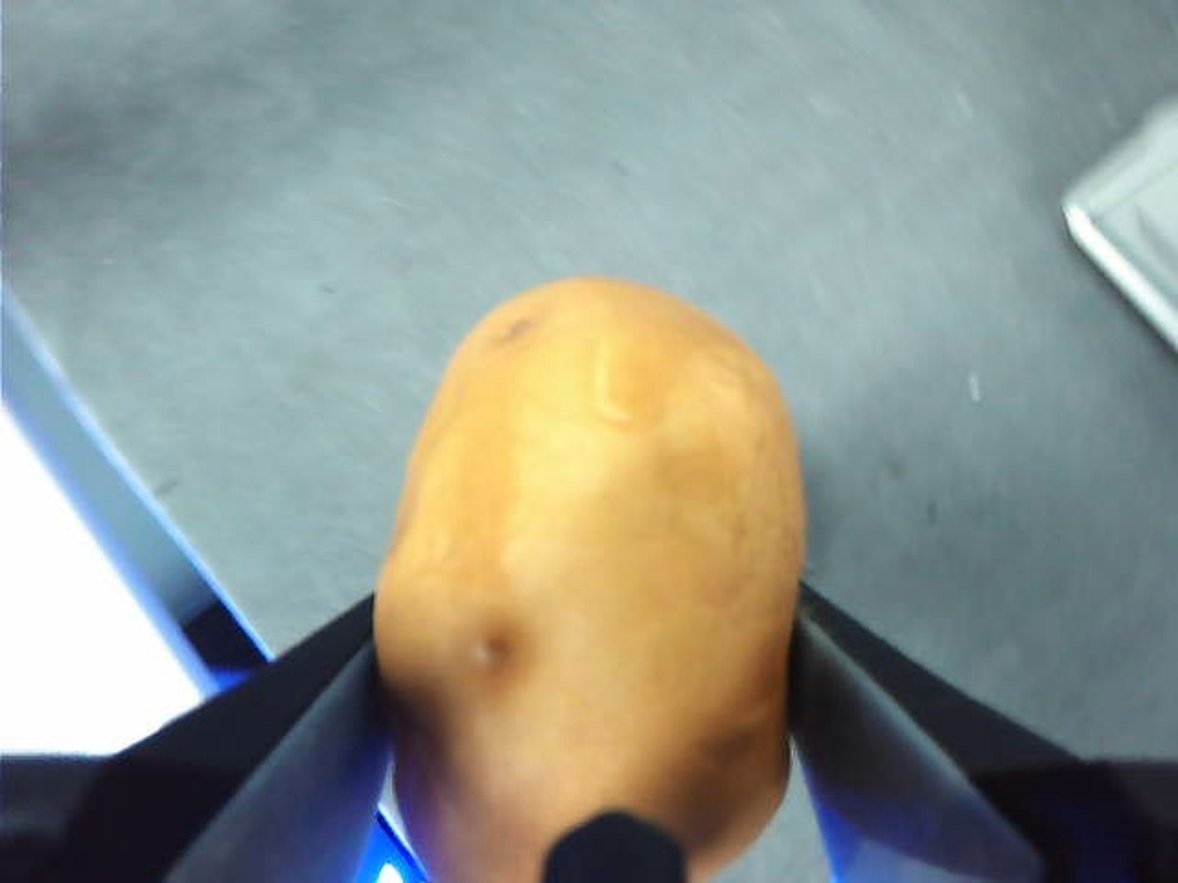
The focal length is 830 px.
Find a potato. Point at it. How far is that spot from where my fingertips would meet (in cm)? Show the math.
Where the fingertips would meet: at (602, 598), depth: about 13.4 cm
Potato: at (599, 571), depth: about 8.9 cm
Forward = object depth - fingertip depth = 8.9 - 13.4 = -4.5 cm
Right of the fingertips: about 0.0 cm
Down from the fingertips: about -1.2 cm
Total distance = sqrt(forward^2 + right^2 + down^2) = sqrt((-4.5)^2 + 0.0^2 + (-1.2)^2) = 4.7 cm
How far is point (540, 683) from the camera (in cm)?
8.6
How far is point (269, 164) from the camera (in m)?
0.379
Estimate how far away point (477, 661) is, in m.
0.089
